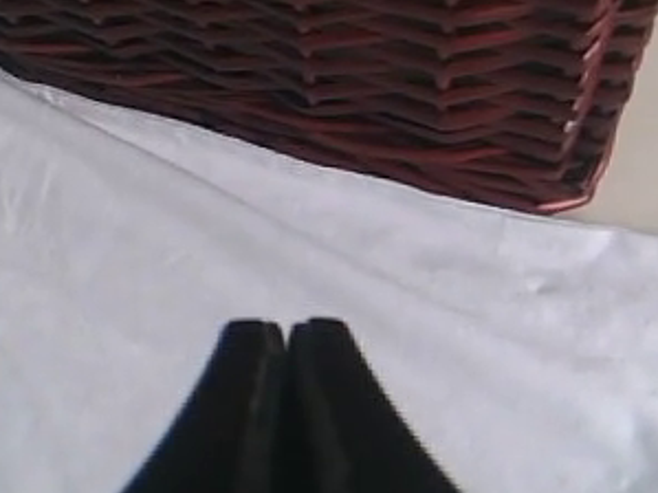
Depth reading at point (102, 5), in metres?

Around 0.358 m

Give me the depth of point (648, 89). In metres, please.

Around 0.417 m

How far away from the viewer does point (205, 159) sit, in metres?

Around 0.413 m

For this image, determine the depth of point (304, 414). In metres, please.

Around 0.098 m

Need to know if point (335, 359) is further from the camera than point (634, 260). Answer yes or no.

No

